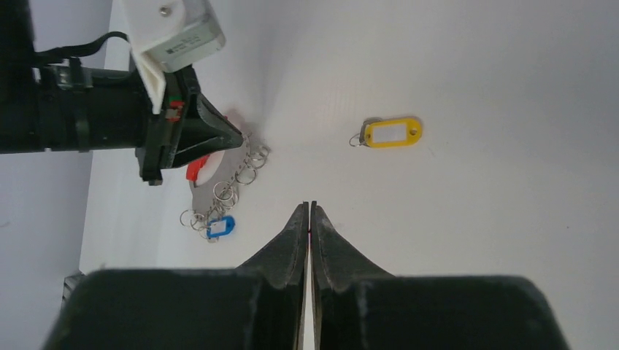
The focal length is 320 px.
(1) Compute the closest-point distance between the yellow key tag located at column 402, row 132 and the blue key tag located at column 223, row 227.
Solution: approx. 19.1 centimeters
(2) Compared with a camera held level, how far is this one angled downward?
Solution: approx. 53 degrees
